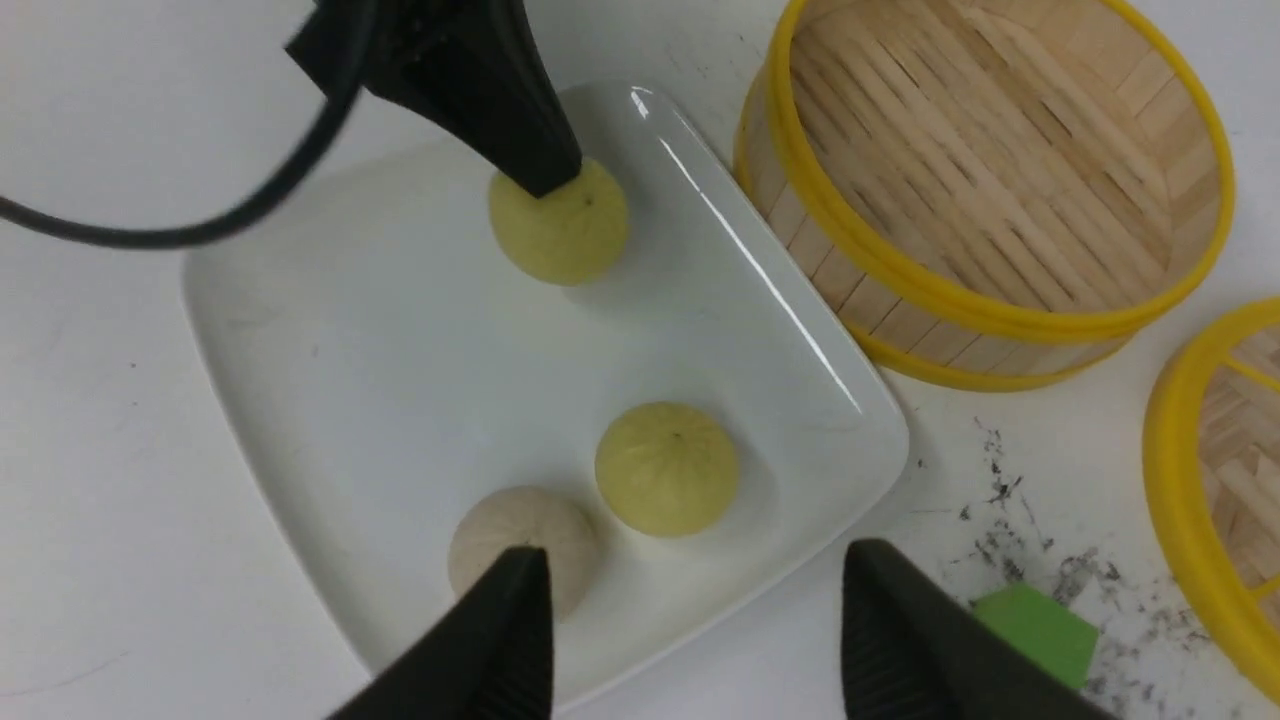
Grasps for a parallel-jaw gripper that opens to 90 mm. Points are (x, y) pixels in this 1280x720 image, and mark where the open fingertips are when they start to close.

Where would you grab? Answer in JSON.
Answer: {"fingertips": [[576, 430], [749, 524]]}

